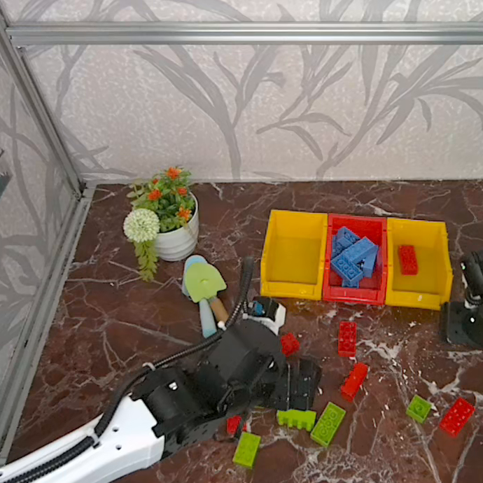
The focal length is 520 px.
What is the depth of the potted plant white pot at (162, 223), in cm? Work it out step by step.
Edge pixels: (125, 236), (198, 210)
Real span ≈ 14.8 cm
Span in the image = √((198 - 125)² + (236 - 210)²) = 77 px
Distance = focal length × real span / span in the image = 520 × 14.8 / 77 = 99.9 cm
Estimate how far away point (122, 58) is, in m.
1.02
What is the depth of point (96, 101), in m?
1.09
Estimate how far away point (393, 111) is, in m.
1.13
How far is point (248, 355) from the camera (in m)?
0.58
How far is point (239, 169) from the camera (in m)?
1.25
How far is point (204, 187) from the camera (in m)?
1.22
